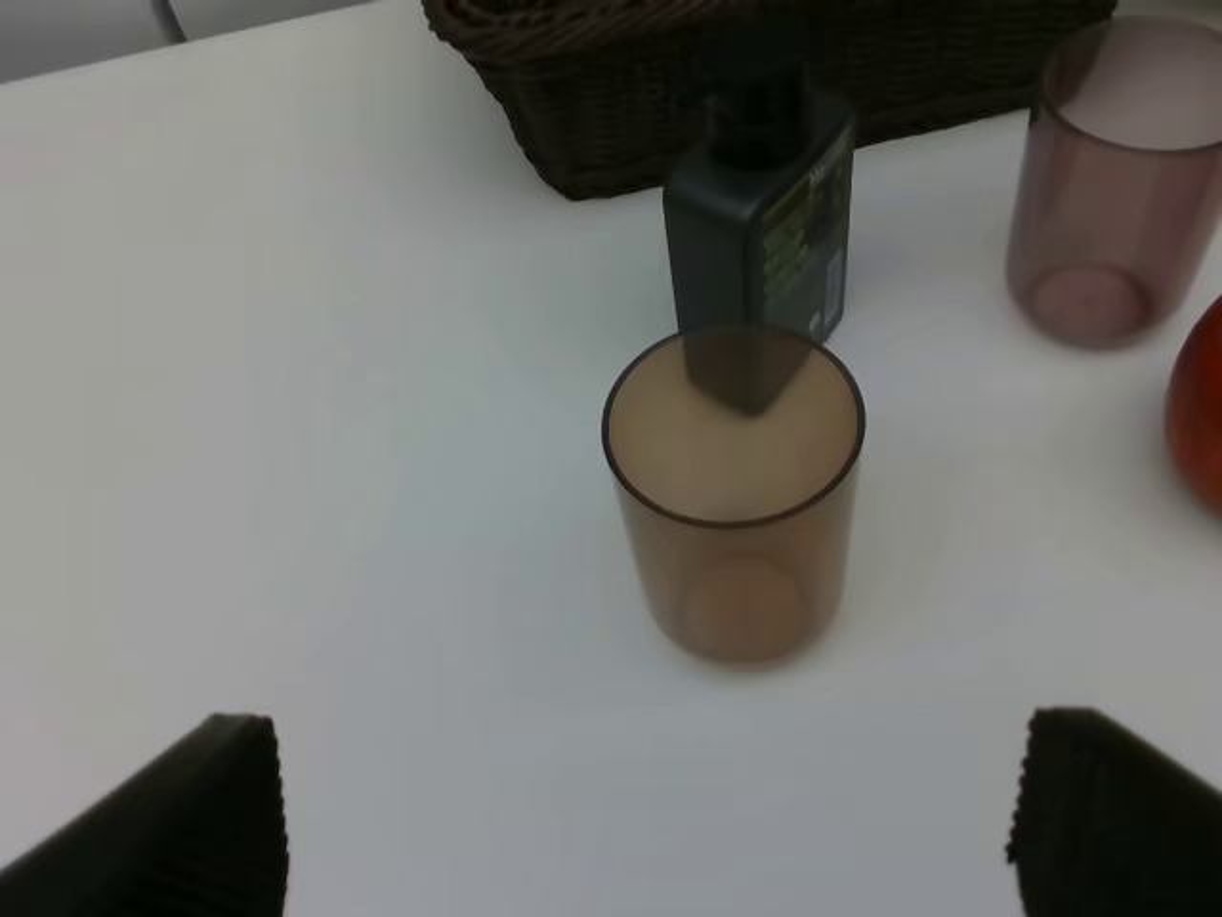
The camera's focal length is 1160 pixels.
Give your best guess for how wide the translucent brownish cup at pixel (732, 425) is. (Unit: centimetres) 6.4 centimetres
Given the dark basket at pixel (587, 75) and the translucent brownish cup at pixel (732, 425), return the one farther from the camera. The dark basket
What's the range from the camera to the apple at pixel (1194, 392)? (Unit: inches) 14.5 inches
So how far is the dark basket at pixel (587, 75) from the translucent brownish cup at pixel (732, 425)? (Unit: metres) 0.175 metres
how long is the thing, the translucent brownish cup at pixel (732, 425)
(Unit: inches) 4.1 inches
